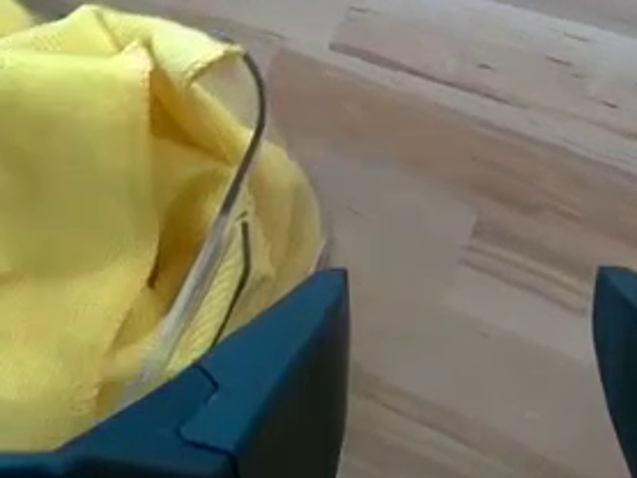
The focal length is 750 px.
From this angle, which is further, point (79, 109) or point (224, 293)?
point (224, 293)

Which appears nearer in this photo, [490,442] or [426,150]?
[490,442]

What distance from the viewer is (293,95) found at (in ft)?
1.115

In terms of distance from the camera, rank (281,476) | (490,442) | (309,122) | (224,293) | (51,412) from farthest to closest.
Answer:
(309,122), (490,442), (224,293), (51,412), (281,476)

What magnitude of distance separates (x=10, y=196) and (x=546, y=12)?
0.228m

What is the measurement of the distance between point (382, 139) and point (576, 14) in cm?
10.1

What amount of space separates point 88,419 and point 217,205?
6.7 cm

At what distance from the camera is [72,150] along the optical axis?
0.662ft

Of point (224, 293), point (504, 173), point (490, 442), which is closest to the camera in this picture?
point (224, 293)

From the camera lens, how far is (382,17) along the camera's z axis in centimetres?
33.8

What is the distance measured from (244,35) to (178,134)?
0.150 metres

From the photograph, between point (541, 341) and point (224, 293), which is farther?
point (541, 341)

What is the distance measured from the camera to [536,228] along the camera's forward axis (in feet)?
0.936

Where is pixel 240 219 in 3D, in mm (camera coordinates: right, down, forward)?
(-21, -6, 218)

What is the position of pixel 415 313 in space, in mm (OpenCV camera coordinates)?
(39, 29, 291)

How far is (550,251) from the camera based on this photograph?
281mm

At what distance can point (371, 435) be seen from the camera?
284 millimetres

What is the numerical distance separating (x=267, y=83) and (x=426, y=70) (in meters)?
0.075

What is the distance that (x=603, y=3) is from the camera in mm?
304

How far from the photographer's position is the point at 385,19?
0.337 m

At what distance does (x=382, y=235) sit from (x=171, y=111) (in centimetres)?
11.6

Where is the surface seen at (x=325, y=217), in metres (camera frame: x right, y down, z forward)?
(0.004, -0.010, 0.316)

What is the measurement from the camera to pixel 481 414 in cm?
27.3
